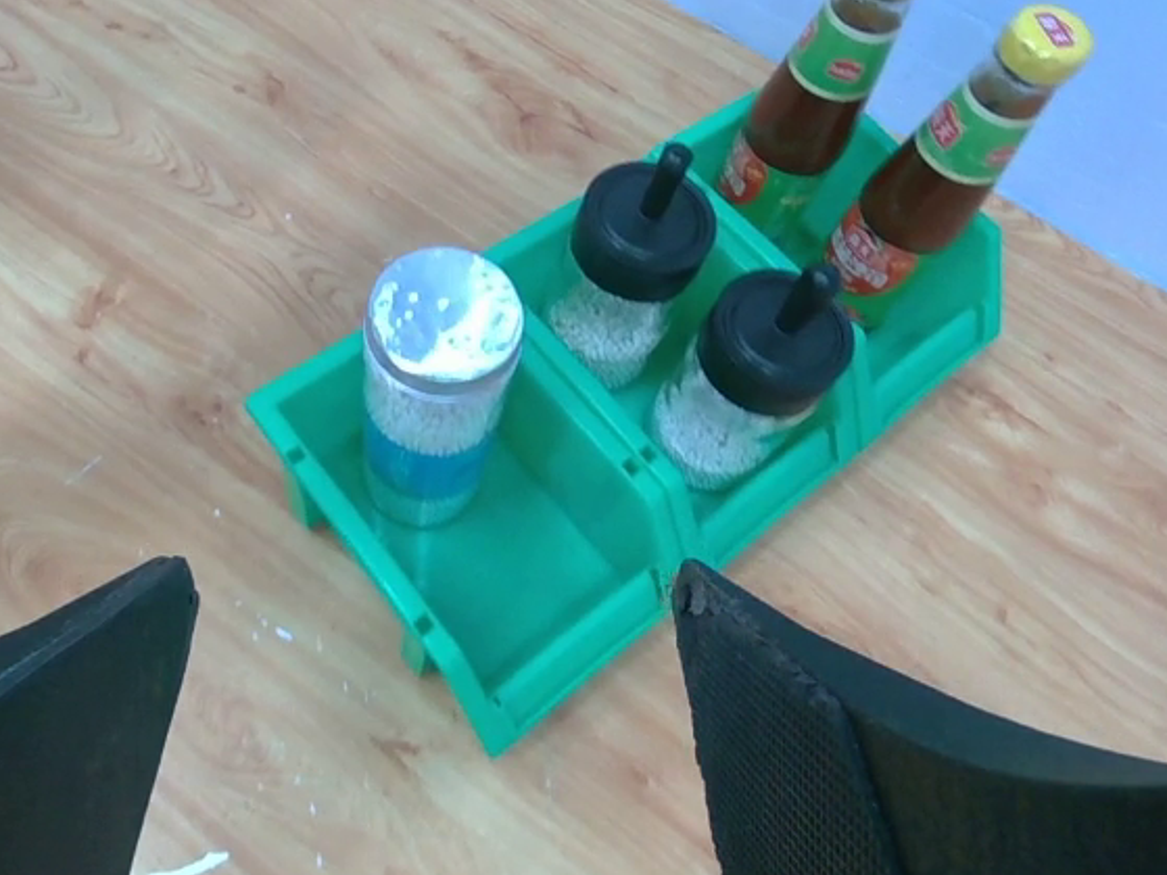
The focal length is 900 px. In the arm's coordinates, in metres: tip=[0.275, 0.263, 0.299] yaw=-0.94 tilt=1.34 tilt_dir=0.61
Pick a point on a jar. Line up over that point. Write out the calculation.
Jar: at (445, 310)
Spot straight below the gripper: (391, 790)
Gap right in the image ≈ 0.010 m
Gap up in the image ≈ 0.145 m
Image right, in the arm's axes = (cos(yaw), sin(yaw)) = (cos(-0.94), sin(-0.94)) = (0.590, -0.808)
Image up, in the arm's axes = (-sin(yaw), cos(yaw)) = (0.808, 0.590)
Move = gap right · image right + gap up · image up = 0.010 · (0.590, -0.808) + 0.145 · (0.808, 0.590) = (0.123, 0.077) m
Target = tip + move = (0.275, 0.263) + (0.123, 0.077) = (0.398, 0.340) m
Distance to move = √(0.123² + 0.077²) = 0.145 m
Lined up before moving (within 0.02 m)? 0.145 ≥ 0.02, so no
